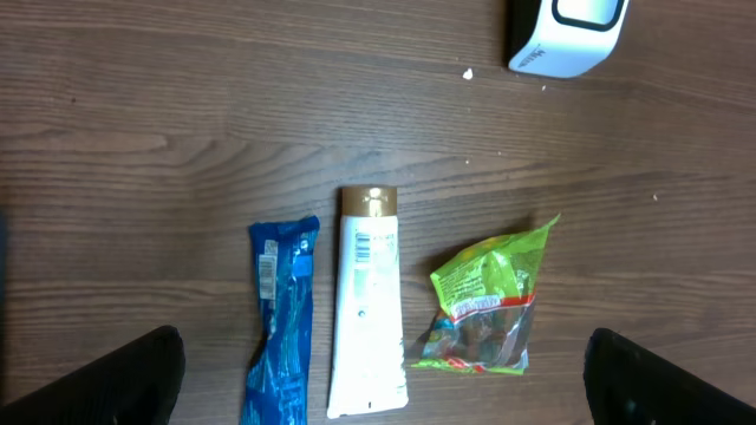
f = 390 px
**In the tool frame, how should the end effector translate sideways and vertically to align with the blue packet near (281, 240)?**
Left: 83mm, down: 90mm.

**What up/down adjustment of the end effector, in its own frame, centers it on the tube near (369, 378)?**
Down: 215mm.

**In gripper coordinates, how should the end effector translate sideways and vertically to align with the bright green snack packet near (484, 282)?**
Right: 97mm, down: 140mm.

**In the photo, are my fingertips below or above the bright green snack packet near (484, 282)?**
Below.

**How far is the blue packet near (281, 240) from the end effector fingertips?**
243mm.

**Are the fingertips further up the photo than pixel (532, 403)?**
Yes.

